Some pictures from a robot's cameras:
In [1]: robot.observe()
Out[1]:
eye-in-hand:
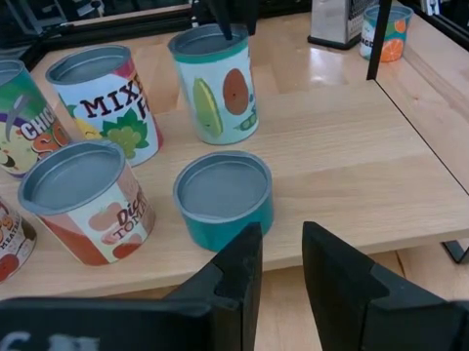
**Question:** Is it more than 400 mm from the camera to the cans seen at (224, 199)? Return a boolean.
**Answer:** false

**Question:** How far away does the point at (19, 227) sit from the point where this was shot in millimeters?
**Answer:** 226 mm

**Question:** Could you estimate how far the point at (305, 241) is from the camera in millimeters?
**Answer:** 96 mm

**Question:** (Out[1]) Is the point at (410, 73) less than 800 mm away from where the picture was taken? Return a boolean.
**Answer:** true

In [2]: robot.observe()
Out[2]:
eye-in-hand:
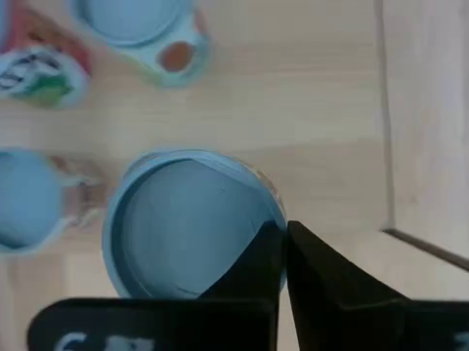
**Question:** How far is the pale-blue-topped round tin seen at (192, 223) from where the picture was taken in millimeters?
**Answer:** 115 mm

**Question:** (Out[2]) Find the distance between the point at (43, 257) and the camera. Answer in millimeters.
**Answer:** 296 mm

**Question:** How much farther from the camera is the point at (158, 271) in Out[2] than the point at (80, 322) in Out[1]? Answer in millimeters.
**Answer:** 79 mm

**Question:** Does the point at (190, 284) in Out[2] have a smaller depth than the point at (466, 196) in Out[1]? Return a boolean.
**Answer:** true

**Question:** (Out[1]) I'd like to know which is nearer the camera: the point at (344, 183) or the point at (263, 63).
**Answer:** the point at (344, 183)

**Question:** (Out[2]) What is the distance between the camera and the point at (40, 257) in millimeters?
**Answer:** 297 mm

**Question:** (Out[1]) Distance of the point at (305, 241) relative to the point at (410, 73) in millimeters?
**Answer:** 420 mm

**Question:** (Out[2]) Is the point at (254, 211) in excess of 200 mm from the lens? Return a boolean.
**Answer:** false

